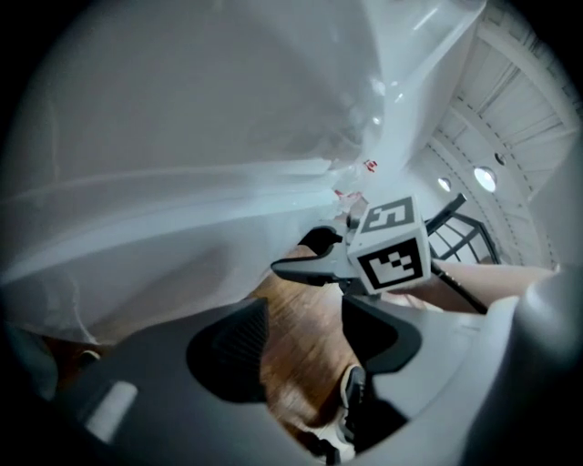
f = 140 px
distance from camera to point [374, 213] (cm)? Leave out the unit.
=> 14.7
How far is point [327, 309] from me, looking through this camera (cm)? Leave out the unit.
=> 48.1
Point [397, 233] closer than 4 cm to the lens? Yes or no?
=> No.
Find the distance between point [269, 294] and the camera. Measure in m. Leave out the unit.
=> 0.419
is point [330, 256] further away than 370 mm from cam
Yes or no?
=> No.
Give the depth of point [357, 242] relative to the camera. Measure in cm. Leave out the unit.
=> 12.0
